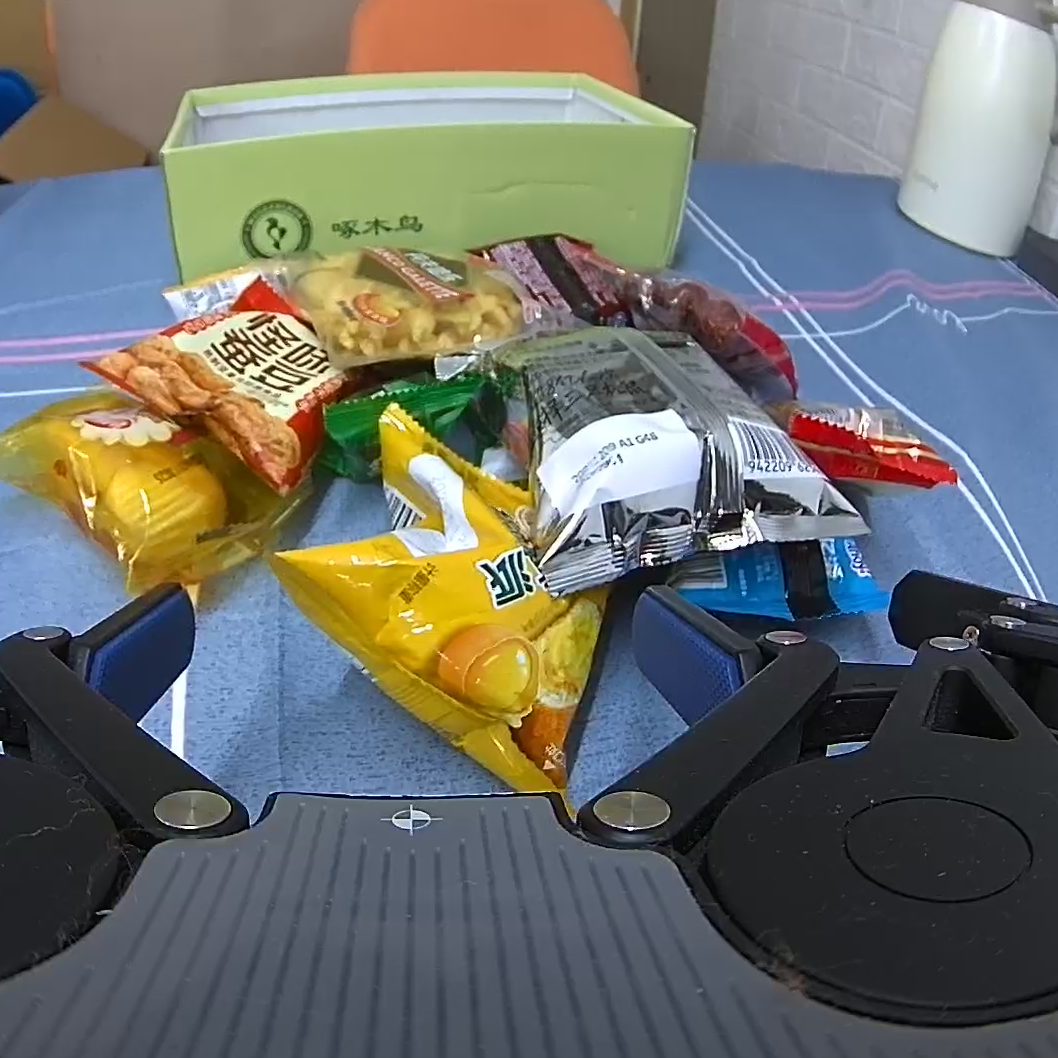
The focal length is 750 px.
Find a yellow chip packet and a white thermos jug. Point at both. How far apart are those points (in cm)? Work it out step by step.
Yellow chip packet: at (441, 605), depth: about 15.8 cm
White thermos jug: at (991, 118), depth: about 43.8 cm
Difference in the image plane: about 54.3 cm
Depth difference = 43.8 - 15.8 = 28.0 cm
Total distance = sqrt(difference in the image plane^2 + depth difference^2) = sqrt(54.3^2 + 28.0^2) = 61.1 cm
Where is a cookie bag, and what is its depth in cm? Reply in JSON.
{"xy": [157, 492], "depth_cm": 21.0}
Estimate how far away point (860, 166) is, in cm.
77.6
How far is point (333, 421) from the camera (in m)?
0.24
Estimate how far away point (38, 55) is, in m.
0.79
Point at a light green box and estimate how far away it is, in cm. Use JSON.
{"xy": [463, 158], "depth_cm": 34.8}
